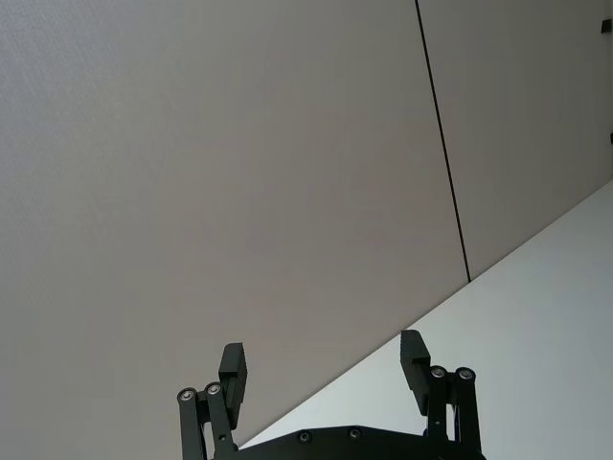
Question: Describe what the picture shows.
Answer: A black two-fingered gripper is open in front of a plain greyish-beige panel with a thin dark line running down it, beside a smooth white surface.

Question: From where the camera is, is point (135, 38) the more distant one compared to point (243, 257)?
Answer: No

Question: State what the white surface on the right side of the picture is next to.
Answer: The white surface is next to a large greyish-beige panel.

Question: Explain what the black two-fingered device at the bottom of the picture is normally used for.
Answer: It is a gripper, normally used for grasping and holding objects.

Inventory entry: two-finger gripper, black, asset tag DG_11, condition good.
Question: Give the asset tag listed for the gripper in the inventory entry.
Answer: DG_11

Question: Estimate, in the real 3D scene, the distance from point (362, 431) to the wall @ (323, 359). Answer in a sentence.
Answer: I'd say 27.6cm.

